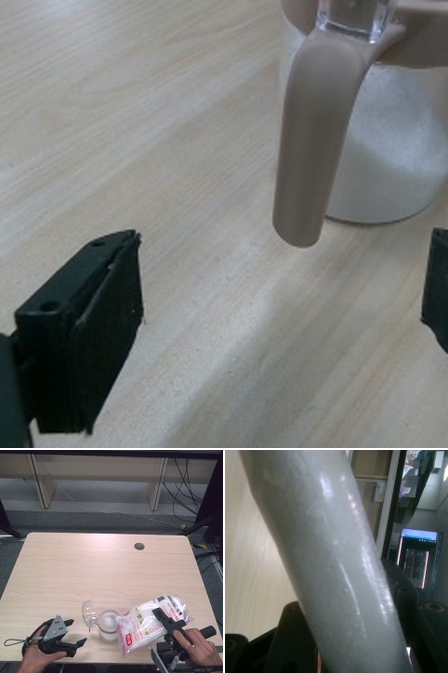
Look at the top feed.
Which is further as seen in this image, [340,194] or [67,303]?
[340,194]

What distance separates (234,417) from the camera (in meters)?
0.131

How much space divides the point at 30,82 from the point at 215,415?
0.224 metres

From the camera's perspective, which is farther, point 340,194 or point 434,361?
point 340,194

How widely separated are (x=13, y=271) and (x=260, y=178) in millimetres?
114

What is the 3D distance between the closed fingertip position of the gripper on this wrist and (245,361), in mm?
51

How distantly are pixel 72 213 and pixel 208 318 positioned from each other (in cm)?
8.2

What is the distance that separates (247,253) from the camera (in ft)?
0.556

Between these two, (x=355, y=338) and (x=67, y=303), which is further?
(x=355, y=338)

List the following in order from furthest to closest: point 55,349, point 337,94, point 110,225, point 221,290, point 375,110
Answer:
1. point 110,225
2. point 221,290
3. point 375,110
4. point 337,94
5. point 55,349

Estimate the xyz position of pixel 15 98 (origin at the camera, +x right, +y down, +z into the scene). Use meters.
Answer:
(-0.121, -0.074, 0.245)

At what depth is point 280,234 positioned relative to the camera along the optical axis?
0.139 meters

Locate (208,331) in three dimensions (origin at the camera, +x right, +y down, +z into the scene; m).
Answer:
(-0.006, 0.039, 0.150)

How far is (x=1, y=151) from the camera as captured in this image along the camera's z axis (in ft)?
0.707

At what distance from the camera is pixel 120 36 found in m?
0.286

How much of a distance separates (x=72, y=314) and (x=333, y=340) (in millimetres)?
104

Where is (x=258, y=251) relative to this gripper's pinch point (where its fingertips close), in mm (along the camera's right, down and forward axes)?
(-3, 4, 57)

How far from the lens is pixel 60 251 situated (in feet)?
0.577

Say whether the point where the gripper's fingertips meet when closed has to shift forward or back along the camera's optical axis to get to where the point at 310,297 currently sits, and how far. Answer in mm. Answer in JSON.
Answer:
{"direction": "forward", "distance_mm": 43}

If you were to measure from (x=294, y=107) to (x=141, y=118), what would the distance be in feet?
0.461

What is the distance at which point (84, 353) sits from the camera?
6.9cm

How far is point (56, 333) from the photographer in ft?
0.210

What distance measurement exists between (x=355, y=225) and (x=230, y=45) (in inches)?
6.43

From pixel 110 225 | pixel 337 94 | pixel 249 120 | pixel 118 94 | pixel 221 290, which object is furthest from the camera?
pixel 118 94

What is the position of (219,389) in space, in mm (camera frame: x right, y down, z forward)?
(-1, 56, 137)

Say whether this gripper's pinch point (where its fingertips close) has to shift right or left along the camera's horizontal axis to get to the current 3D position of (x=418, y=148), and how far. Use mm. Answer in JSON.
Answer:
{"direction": "right", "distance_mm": 53}

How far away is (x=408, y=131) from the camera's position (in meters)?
0.134
